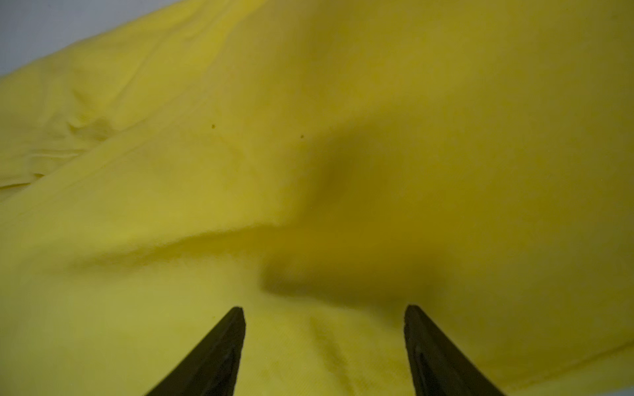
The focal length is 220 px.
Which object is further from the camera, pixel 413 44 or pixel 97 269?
pixel 97 269

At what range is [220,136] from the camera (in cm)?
12.5

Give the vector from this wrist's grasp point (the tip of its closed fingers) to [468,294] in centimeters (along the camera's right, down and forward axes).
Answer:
(7.1, -0.6, 1.1)

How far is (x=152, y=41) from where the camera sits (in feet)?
0.465

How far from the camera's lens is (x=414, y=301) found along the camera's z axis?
112 millimetres

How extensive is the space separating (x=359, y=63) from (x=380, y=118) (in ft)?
0.094

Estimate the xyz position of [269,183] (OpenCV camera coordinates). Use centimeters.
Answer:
(-2.8, -0.6, 12.1)

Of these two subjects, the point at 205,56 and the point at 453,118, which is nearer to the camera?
the point at 453,118

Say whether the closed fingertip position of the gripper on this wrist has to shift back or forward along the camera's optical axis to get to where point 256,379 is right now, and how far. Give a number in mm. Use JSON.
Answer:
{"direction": "forward", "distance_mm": 36}

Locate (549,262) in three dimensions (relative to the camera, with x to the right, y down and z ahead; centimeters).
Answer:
(10.2, 2.8, 9.8)

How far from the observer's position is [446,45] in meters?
0.106

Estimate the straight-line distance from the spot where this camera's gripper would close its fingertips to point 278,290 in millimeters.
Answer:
39

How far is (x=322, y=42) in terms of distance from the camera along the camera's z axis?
0.116m

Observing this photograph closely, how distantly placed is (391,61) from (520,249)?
0.102 meters

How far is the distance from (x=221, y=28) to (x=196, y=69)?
26mm

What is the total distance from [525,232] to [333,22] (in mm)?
132

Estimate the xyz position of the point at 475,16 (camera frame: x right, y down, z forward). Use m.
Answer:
(0.073, -0.078, 0.103)

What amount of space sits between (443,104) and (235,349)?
5.39 inches

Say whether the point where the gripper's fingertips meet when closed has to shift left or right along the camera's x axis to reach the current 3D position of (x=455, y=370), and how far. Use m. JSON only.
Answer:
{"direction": "right", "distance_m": 0.039}

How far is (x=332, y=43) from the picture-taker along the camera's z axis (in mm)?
115

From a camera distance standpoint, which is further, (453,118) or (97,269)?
(97,269)

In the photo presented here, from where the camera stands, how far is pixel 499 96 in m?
0.101

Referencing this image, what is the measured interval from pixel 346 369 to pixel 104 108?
216 millimetres

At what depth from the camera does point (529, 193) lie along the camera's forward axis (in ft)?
0.326

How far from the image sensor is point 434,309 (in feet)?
0.361
